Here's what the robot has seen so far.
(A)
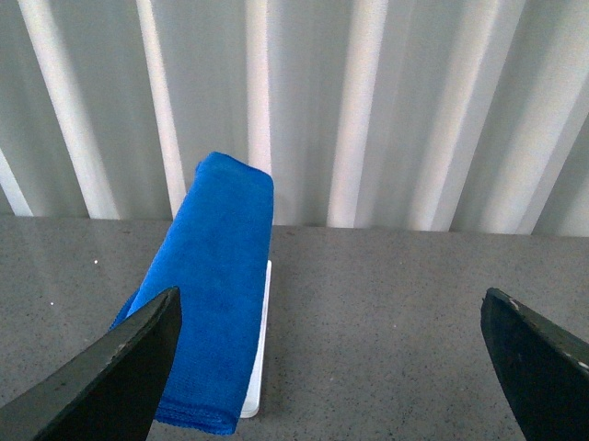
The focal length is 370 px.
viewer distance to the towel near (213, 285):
31.1 cm
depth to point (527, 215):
67.9 cm
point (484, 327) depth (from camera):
10.1 cm
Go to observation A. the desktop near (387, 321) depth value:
48.7 cm
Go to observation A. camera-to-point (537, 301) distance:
53.6 cm
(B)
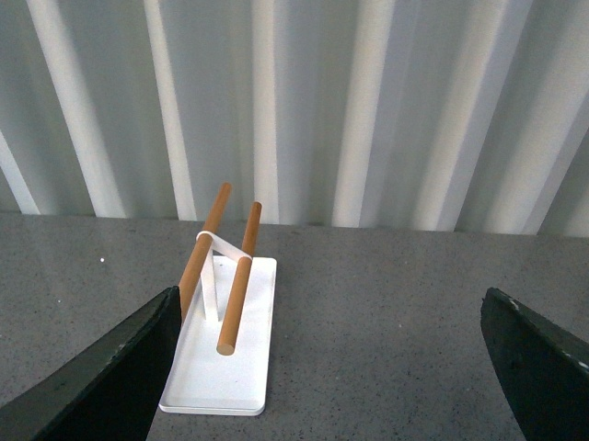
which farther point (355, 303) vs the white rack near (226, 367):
point (355, 303)
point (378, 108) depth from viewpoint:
55.7 cm
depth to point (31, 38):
53.8 cm
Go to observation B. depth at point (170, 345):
9.2 cm
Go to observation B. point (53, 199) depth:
68.9 cm
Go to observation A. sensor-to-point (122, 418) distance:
7.3 cm
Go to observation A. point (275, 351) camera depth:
43.8 cm
